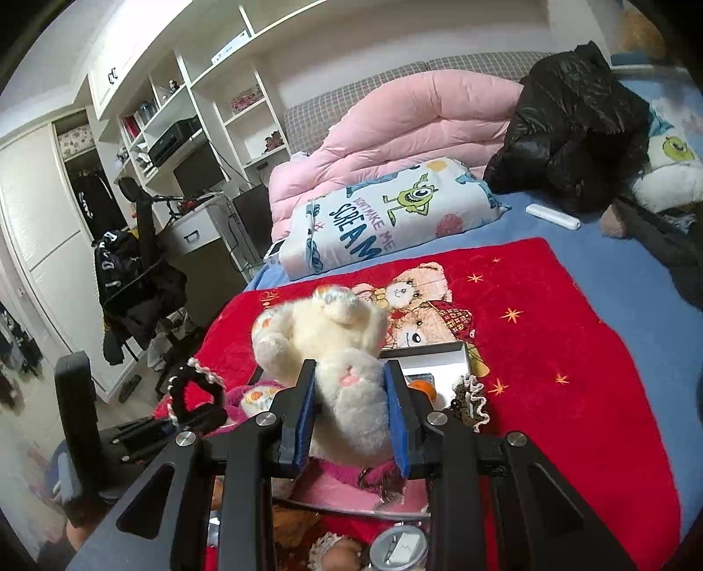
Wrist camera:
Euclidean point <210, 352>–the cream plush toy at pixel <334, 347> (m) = 0.557
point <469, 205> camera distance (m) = 0.614
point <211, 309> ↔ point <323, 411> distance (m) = 1.983
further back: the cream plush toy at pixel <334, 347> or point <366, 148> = point <366, 148>
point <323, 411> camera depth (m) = 0.101
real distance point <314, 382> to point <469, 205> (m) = 0.658
